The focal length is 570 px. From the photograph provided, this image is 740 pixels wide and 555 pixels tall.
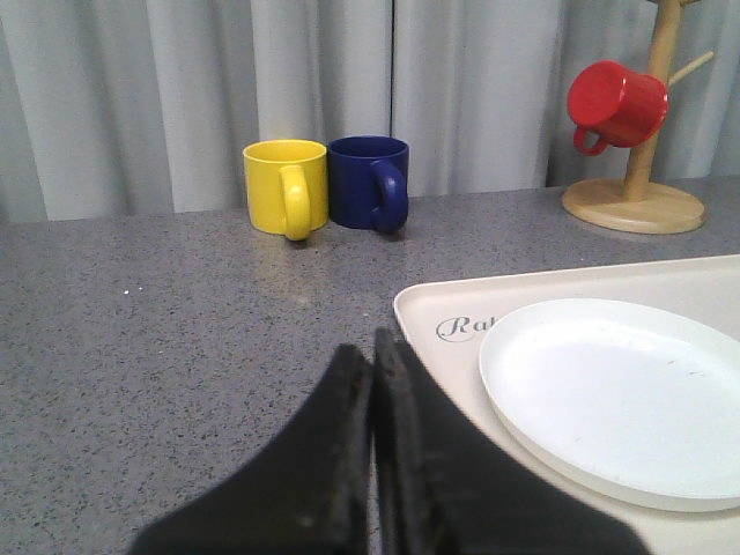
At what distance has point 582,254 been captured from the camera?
0.56 metres

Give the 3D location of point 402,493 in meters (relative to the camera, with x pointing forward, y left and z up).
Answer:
(0.082, -0.005, -0.035)

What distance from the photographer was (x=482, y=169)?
71.1cm

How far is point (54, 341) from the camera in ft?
1.41

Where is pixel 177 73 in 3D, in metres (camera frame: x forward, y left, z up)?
(0.598, 0.203, 0.187)

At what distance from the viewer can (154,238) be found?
1.953 ft

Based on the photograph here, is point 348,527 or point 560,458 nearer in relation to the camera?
point 348,527

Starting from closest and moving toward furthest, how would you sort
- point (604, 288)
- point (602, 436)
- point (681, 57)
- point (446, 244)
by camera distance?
point (602, 436), point (604, 288), point (446, 244), point (681, 57)

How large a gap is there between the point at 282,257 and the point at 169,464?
0.26 metres

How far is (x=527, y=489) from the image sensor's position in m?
0.07

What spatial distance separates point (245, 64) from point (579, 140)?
0.37m

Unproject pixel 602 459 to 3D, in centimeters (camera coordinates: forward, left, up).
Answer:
(31.8, -12.9, -11.5)

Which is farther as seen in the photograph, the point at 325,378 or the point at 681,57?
the point at 681,57

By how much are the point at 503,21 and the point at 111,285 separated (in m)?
0.49

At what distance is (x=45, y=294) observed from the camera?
492 mm

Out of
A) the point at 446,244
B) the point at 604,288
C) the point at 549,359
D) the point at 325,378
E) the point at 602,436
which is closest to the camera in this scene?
the point at 325,378

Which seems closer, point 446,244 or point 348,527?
point 348,527

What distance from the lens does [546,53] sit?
648mm

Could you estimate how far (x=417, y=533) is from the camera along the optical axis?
0.07 metres

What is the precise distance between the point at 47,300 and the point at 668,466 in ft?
1.56

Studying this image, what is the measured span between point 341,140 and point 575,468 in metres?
0.45

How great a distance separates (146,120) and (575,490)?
0.57m

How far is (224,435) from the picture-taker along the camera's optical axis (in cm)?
33.8
